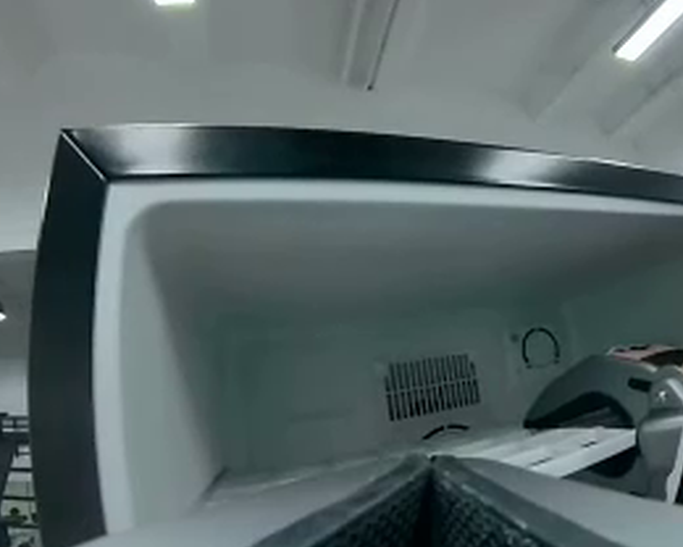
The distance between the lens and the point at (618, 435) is 17.1 cm.
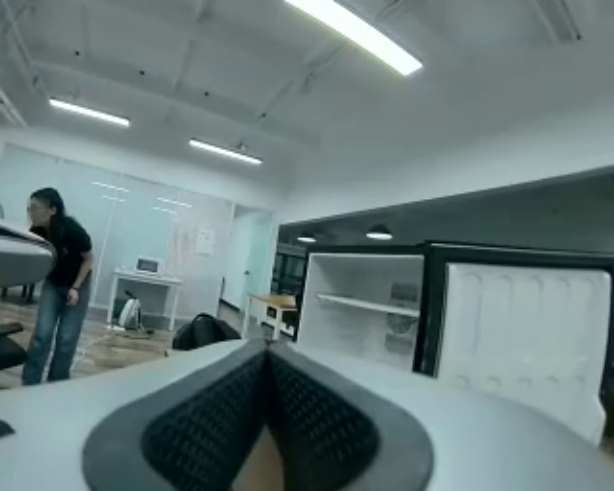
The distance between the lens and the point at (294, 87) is 347.9 cm.
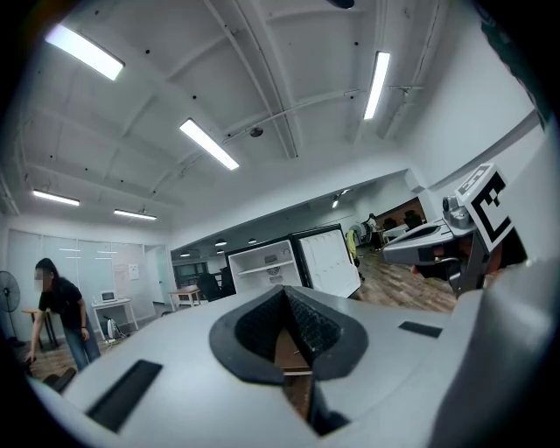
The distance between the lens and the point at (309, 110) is 206.9 cm.
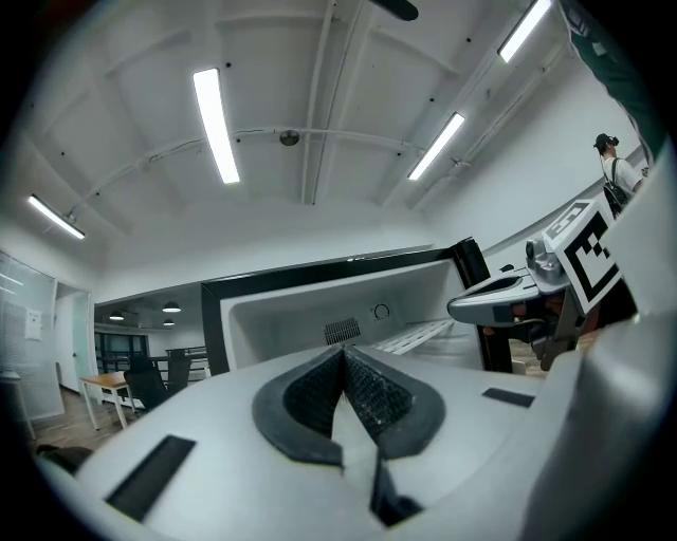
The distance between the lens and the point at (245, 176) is 220.5 cm.
